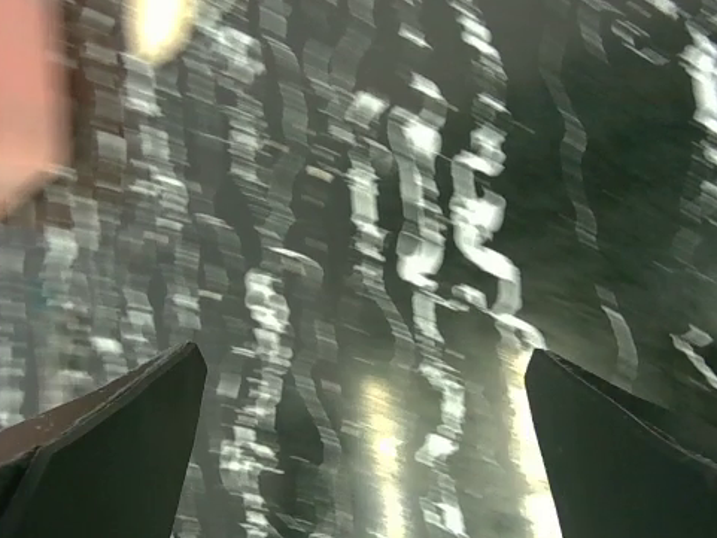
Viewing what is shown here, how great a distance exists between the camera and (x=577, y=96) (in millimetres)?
282

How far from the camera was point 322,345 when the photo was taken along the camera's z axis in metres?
0.37

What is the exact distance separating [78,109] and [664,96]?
528 mm

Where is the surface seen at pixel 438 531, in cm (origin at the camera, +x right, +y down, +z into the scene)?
(4.4, 14.3, 31.3)

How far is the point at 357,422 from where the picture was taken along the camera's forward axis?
0.35m

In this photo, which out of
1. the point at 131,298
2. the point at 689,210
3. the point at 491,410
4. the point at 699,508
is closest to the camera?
the point at 699,508

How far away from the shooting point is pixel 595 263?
0.892ft

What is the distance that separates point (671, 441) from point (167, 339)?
1.439ft

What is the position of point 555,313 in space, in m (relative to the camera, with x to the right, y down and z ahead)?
(0.096, 0.022, 0.282)

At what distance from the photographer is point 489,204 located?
30.7 centimetres

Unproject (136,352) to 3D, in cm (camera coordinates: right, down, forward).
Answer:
(-19.0, 7.1, 49.8)

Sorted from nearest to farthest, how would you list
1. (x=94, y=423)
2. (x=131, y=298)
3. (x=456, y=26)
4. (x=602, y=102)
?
(x=94, y=423) → (x=602, y=102) → (x=456, y=26) → (x=131, y=298)

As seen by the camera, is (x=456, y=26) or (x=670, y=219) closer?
(x=670, y=219)

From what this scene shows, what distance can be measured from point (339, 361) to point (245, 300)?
0.311ft

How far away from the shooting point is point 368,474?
13.50 inches

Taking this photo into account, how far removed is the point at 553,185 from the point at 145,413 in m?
0.23

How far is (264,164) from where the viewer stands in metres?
0.41

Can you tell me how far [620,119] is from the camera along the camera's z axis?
0.27 meters

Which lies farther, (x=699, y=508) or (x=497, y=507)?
(x=497, y=507)

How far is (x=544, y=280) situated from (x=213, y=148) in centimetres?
27.6

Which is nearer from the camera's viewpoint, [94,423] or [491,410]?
[94,423]

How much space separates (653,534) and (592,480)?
0.02 metres

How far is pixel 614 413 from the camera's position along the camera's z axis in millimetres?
99
